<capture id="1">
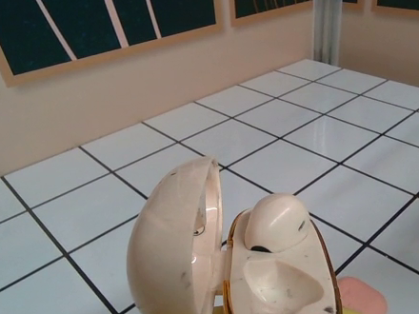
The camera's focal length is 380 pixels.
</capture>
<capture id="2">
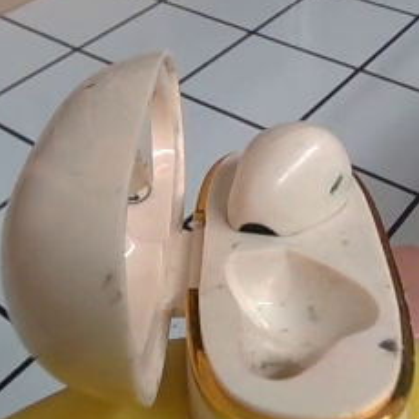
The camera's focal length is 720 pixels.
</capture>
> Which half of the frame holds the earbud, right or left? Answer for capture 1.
Right
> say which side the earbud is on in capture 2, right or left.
Right
